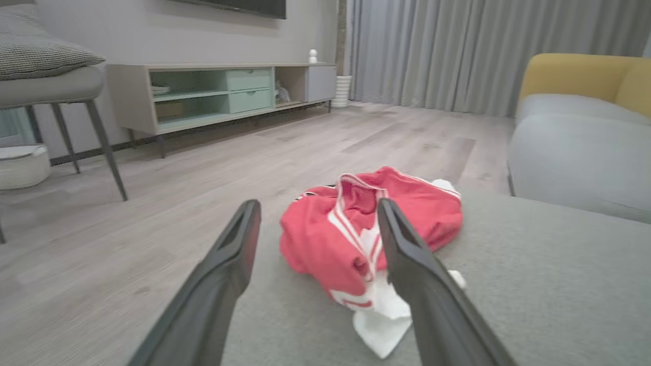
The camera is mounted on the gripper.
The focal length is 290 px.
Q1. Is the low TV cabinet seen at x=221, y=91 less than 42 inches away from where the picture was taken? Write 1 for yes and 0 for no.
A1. 0

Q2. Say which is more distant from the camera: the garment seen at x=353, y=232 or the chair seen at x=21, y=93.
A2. the chair

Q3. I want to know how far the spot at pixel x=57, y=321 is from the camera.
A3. approximately 25.2 inches

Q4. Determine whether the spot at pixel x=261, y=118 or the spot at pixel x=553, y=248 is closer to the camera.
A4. the spot at pixel x=553, y=248

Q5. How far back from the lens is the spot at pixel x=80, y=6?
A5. approximately 55.8 inches

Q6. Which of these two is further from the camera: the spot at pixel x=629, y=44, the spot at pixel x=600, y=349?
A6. the spot at pixel x=629, y=44

